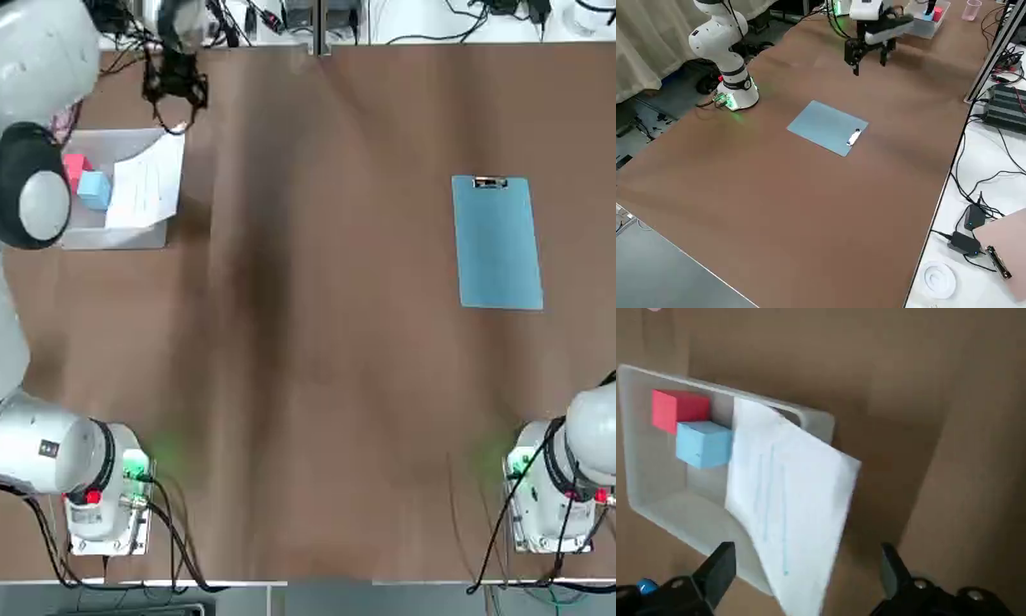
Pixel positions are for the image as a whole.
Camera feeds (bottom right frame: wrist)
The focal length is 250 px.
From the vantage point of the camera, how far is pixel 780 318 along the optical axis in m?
0.337

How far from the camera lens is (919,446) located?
292 mm

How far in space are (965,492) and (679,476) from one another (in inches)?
19.51

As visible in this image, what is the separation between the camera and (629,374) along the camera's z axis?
1.202ft

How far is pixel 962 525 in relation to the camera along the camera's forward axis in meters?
0.288

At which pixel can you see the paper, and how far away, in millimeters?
[789, 520], 273 millimeters

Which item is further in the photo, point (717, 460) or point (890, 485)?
point (717, 460)

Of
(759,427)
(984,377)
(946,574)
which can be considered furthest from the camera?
(759,427)

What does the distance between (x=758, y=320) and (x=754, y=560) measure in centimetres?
34.9

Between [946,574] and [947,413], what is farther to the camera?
[946,574]

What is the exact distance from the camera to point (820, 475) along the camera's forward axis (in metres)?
0.217

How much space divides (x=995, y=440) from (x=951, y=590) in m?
0.192

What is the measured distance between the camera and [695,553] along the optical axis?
54.9cm

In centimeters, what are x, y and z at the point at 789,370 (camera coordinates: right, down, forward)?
(-4.6, -13.3, 34.9)

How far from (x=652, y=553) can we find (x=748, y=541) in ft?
1.347

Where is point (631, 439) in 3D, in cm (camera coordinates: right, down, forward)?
(-30.9, -4.3, 39.9)

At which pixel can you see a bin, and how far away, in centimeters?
(655, 501), 45.9 centimeters

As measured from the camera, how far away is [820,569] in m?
0.224

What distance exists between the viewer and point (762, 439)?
35.4 centimetres
